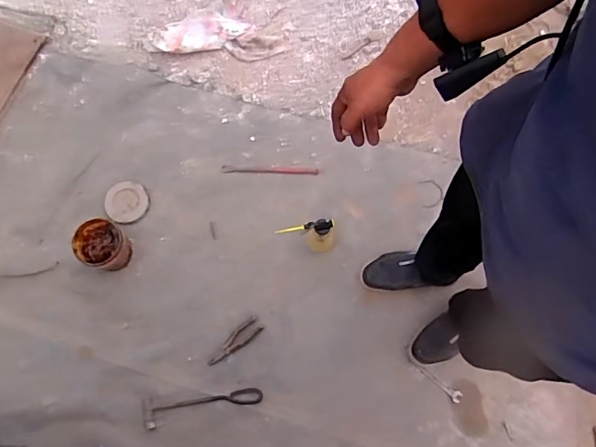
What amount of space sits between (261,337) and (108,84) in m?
0.890

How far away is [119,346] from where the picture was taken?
1.181 metres

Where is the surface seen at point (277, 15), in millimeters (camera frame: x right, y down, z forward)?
(-66, -662, 1466)

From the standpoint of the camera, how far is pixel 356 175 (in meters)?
1.324

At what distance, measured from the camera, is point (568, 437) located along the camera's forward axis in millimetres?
1163

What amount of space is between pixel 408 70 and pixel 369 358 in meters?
0.856

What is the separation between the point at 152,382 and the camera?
1.150 metres

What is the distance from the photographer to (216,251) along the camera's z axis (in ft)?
4.179

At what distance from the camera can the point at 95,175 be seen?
51.08 inches

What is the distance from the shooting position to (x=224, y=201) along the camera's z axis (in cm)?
130.7

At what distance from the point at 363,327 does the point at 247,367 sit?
0.319m

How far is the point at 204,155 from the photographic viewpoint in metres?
1.353

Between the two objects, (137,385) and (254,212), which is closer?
(137,385)

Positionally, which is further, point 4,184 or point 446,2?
point 4,184

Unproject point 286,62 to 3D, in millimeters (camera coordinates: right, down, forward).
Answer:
(-36, -497, 1423)

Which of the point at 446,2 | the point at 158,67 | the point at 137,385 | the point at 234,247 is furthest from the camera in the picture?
the point at 158,67

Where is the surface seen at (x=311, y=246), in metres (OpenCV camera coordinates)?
(0.037, 0.063, 1.279)

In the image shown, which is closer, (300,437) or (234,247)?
(300,437)

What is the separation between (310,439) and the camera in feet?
3.771

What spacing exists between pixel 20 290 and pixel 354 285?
897 mm

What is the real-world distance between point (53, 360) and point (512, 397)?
1187 mm

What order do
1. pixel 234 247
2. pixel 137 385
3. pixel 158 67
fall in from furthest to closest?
pixel 158 67 > pixel 234 247 > pixel 137 385

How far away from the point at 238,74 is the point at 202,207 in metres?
0.438
